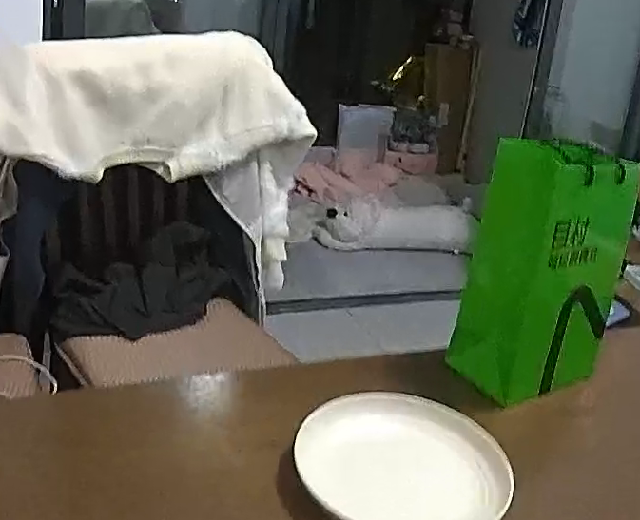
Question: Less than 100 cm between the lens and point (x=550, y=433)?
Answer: Yes

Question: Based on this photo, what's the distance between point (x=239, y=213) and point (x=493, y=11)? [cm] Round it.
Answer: It's about 309 cm.

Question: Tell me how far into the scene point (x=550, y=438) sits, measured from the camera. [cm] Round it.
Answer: 72 cm or so.

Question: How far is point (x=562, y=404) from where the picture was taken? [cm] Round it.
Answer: About 78 cm from the camera.

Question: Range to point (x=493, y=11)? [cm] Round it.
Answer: Depth: 395 cm.

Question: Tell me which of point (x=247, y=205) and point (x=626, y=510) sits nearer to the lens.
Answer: Point (x=626, y=510) is closer to the camera.

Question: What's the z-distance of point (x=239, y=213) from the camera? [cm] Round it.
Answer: About 145 cm.

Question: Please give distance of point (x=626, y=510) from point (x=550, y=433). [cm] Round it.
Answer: It comes to 13 cm.

